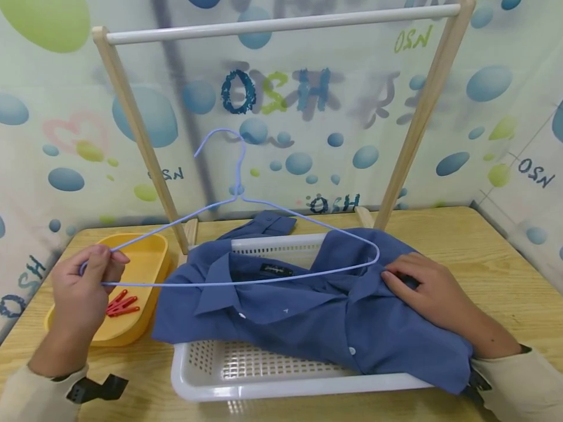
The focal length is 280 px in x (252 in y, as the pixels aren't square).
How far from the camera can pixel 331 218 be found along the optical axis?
732 millimetres

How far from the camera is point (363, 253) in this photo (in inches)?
19.76

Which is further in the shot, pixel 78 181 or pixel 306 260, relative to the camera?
pixel 78 181

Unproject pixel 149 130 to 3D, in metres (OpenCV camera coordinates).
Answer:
(-0.253, -0.172, 0.515)

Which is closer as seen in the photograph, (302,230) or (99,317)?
(99,317)

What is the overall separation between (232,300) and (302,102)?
1.358 feet

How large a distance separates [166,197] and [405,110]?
1.632 ft

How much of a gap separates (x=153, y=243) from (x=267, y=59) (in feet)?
1.460

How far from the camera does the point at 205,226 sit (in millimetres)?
681

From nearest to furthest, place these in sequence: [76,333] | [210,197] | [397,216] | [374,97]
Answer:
[76,333] < [374,97] < [210,197] < [397,216]

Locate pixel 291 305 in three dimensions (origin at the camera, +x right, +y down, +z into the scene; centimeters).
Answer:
(1.3, 14.4, 38.6)

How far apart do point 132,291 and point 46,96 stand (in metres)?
0.425

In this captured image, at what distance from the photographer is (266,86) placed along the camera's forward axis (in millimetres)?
516

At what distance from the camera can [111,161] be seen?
562 millimetres

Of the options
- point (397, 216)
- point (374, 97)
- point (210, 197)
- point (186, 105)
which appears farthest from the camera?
point (397, 216)

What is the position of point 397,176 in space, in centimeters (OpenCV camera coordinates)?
(20.4, -6.9, 51.6)

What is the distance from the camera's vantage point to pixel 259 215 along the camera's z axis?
692 mm

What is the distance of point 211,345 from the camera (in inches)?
17.02

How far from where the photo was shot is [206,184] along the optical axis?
61.8 cm

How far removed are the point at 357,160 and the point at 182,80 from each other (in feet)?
1.316

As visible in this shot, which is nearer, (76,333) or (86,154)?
(76,333)

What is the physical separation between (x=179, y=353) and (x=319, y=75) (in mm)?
533

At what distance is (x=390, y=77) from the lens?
1.727ft
